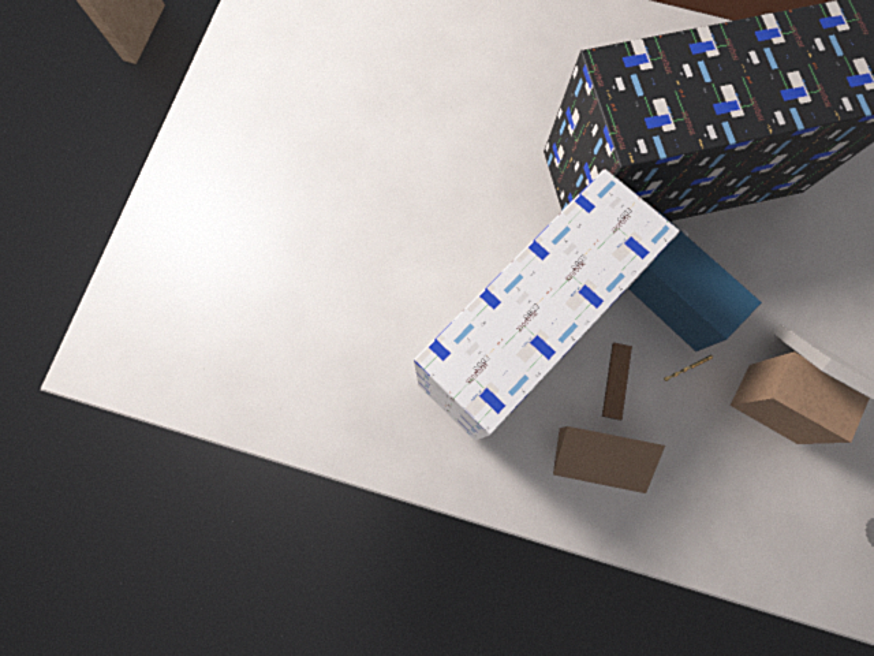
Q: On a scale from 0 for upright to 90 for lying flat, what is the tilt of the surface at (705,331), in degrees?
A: 1
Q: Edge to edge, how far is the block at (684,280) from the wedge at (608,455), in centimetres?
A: 10.6
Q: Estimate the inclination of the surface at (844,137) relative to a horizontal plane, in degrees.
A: 90
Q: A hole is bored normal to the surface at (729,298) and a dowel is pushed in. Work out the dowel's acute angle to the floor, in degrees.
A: 90
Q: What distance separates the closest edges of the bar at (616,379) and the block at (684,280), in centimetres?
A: 4.4
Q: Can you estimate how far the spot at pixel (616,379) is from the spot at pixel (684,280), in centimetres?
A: 11.1
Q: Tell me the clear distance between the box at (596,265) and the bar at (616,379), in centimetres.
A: 3.3
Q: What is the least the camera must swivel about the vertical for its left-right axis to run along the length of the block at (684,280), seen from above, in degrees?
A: 46
